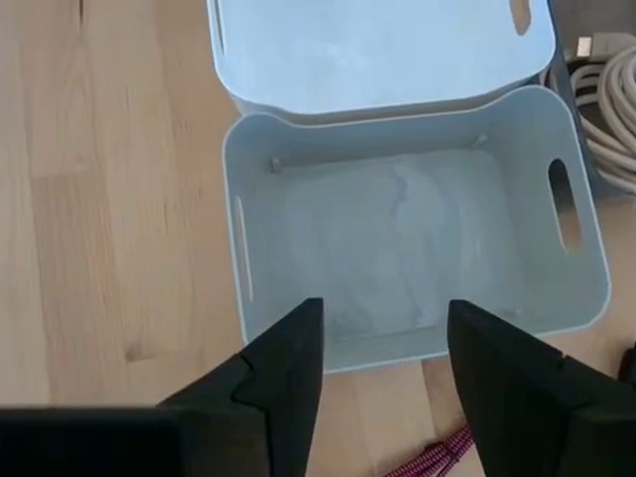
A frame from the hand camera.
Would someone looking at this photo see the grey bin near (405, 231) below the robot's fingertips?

No.

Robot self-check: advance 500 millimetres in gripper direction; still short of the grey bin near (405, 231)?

no

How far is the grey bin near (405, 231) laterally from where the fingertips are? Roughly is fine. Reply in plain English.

30 millimetres right, roughly.

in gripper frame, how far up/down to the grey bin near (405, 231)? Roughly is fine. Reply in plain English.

Move 45 millimetres down.

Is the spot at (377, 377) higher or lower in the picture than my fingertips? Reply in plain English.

In the picture, the spot at (377, 377) appears lower than the fingertips.

